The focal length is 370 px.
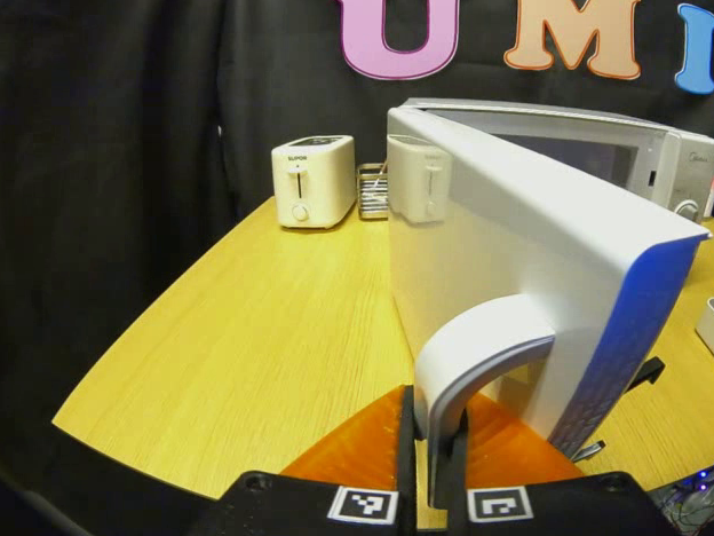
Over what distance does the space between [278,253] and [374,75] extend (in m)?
0.505

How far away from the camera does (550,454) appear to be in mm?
86

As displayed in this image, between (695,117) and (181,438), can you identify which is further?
(695,117)

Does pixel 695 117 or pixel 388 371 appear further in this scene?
pixel 695 117

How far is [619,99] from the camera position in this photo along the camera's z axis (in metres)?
0.592

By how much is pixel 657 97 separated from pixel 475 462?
0.966 metres

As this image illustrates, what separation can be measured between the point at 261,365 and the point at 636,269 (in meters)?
0.328

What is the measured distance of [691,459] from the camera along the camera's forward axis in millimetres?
155

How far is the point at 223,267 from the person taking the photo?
52.3cm

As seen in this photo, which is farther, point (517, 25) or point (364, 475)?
point (517, 25)

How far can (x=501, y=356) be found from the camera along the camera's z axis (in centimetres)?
9.6

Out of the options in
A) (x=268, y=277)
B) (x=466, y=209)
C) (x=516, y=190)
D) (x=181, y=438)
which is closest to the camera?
(x=516, y=190)

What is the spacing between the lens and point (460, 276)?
0.562 feet

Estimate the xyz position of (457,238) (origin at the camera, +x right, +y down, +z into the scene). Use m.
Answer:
(0.048, -0.016, 0.169)

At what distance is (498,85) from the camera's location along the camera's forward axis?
25.90 inches

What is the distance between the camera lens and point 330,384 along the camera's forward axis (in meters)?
0.312

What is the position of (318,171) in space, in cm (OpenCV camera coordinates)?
(-6.8, -17.9, 58.6)

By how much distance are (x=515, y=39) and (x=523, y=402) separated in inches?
32.12

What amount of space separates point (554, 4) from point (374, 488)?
3.012ft

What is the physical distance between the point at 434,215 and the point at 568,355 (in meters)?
0.132

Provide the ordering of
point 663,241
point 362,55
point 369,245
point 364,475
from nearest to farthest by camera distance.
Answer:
point 663,241 < point 364,475 < point 369,245 < point 362,55

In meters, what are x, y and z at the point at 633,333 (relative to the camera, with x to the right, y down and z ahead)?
(0.072, 0.023, 0.076)

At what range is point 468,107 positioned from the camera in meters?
0.310
